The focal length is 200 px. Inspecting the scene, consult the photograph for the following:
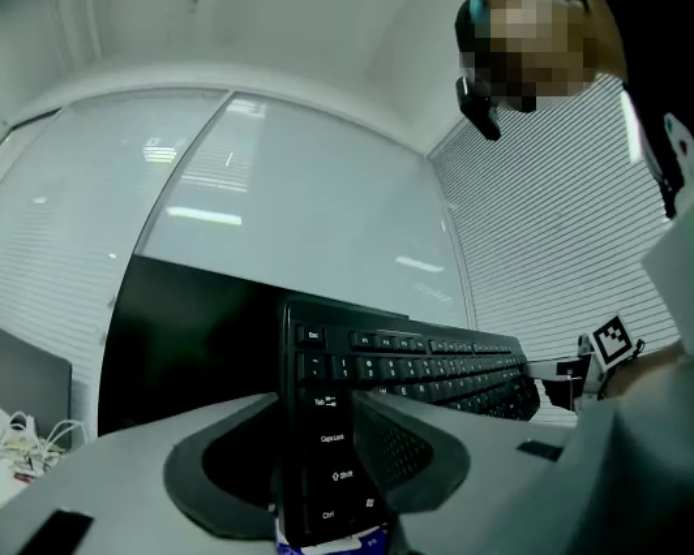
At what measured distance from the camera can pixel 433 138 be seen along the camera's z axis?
47.64 inches

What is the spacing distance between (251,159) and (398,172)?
2.504ft

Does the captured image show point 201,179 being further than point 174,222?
Yes

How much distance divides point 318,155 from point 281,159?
0.611 feet

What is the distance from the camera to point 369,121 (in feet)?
3.681

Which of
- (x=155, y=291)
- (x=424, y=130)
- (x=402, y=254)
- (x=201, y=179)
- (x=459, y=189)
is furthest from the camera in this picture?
(x=424, y=130)

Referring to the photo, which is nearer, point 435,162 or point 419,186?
point 419,186

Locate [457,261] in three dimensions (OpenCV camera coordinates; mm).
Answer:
(559, -89, 954)

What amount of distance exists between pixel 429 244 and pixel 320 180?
561 millimetres

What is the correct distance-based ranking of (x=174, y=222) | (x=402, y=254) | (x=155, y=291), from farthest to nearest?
1. (x=402, y=254)
2. (x=174, y=222)
3. (x=155, y=291)

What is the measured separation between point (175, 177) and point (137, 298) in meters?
0.576

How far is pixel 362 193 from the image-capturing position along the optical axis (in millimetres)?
831

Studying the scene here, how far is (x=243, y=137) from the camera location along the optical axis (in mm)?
690

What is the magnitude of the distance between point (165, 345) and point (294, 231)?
0.496 m

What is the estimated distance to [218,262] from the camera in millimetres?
475

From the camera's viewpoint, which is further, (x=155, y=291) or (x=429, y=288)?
(x=429, y=288)

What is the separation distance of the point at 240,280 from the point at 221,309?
0.192 feet

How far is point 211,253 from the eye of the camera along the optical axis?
1.560 ft

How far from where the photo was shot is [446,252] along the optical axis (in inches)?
37.07

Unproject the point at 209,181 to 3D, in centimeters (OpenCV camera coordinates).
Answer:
(-46.0, -34.5, 55.0)

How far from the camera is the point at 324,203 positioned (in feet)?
2.348

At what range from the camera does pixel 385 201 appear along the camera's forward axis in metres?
0.878

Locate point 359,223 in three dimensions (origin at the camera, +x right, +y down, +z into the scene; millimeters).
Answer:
(49, -208, 752)
